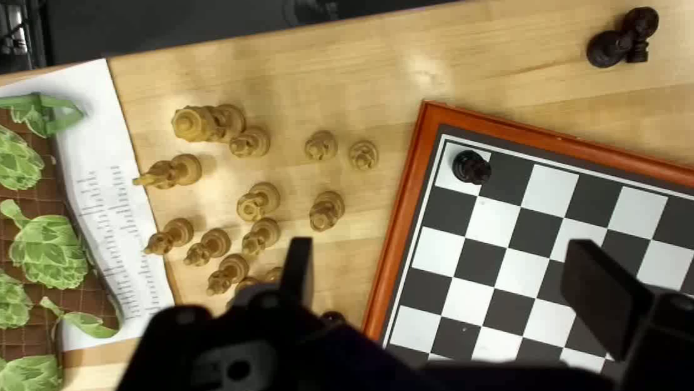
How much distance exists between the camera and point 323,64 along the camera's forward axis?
16.80 inches

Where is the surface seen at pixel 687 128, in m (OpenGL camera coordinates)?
(0.303, 0.059, -0.403)

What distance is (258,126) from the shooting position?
0.439 meters

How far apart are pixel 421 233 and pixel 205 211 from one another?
0.700 ft

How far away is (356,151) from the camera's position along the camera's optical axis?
38.7 centimetres

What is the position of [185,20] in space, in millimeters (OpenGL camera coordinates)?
(-462, 498, -1331)

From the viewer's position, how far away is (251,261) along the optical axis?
46.1cm

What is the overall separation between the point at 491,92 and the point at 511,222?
11.9cm

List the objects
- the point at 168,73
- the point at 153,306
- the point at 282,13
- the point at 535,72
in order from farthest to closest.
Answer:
the point at 282,13, the point at 153,306, the point at 168,73, the point at 535,72

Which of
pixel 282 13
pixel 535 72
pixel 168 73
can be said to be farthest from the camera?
pixel 282 13

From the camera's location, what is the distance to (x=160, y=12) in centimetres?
133.5

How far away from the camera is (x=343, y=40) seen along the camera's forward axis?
422 millimetres

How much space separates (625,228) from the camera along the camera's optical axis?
0.403 meters

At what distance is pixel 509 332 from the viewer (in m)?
0.429

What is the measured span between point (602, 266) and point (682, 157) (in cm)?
35.8

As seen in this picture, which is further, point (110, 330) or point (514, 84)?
point (110, 330)

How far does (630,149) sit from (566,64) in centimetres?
9.7

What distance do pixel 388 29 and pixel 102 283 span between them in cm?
37.4

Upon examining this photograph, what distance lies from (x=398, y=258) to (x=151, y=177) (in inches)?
8.85

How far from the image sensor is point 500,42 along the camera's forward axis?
40.8 centimetres

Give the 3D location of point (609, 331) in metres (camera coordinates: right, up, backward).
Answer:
(0.076, -0.039, -0.130)
